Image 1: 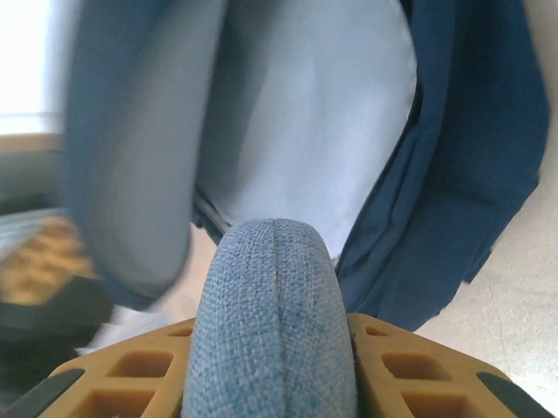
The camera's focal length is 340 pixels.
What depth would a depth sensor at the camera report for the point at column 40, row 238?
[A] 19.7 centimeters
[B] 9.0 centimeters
A
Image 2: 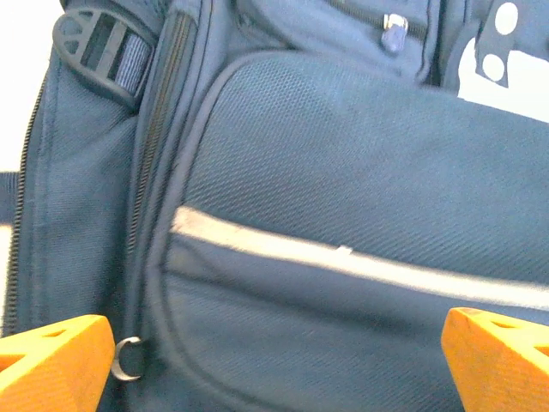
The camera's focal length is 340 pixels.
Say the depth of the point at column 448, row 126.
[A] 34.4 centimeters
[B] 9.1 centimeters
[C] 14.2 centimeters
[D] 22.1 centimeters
C
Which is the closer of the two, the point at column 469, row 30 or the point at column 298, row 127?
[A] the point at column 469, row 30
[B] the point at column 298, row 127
B
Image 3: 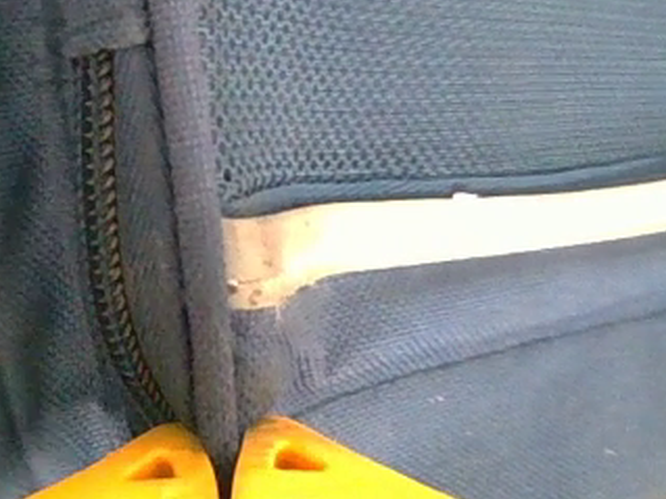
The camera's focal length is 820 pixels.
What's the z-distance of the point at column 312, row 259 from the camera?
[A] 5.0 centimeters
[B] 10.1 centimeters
B
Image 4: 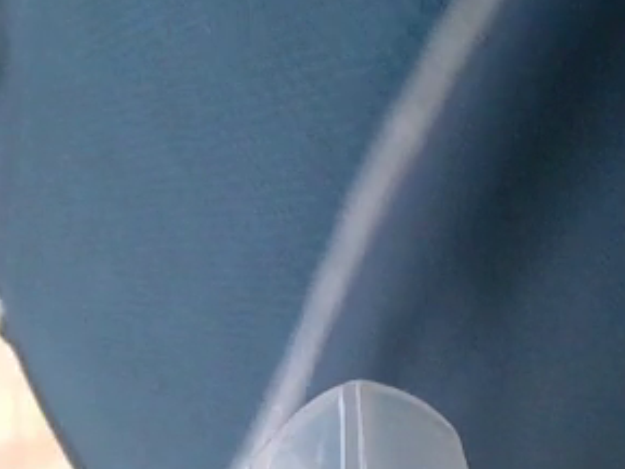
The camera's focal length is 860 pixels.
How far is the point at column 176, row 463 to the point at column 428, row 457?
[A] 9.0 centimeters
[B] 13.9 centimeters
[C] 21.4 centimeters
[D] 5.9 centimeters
B
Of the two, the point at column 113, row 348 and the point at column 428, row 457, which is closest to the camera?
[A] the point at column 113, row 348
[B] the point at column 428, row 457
B
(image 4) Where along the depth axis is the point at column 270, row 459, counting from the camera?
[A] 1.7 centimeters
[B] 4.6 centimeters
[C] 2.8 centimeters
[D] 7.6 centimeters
D
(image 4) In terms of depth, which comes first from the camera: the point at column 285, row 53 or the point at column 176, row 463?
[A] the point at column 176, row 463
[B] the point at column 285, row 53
B
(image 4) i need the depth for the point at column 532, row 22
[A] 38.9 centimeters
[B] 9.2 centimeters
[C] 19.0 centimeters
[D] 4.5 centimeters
B
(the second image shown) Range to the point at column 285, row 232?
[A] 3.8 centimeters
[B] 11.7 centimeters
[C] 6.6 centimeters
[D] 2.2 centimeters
B
